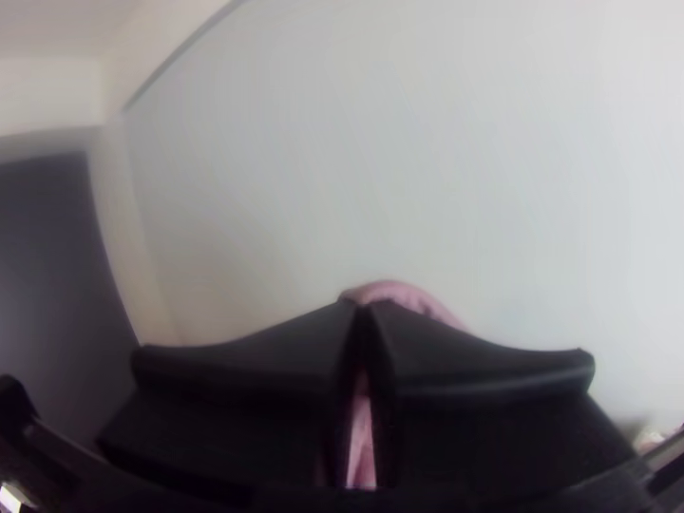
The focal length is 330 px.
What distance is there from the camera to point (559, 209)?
1.545 feet

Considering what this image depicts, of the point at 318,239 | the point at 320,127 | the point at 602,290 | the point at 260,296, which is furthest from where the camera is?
the point at 260,296

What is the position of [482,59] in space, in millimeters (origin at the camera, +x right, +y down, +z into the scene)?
(241, -338, 451)

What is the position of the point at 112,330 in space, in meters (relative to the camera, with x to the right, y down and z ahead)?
(-1.216, 0.427, 1.389)

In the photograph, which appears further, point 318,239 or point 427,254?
point 318,239

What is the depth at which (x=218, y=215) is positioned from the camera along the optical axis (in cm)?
85.3

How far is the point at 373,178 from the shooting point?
61.5 centimetres

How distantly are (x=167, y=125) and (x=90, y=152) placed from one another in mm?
892

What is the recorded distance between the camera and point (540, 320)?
1.773 feet

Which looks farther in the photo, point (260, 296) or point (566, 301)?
point (260, 296)

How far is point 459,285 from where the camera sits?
597mm

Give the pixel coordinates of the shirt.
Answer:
(397, 292)

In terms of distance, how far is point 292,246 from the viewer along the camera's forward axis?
2.477ft

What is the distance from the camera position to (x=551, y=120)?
1.413 ft

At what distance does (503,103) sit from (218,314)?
0.963 m

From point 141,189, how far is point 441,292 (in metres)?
1.092

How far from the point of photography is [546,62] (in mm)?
399

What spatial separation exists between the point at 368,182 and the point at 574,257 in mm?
422
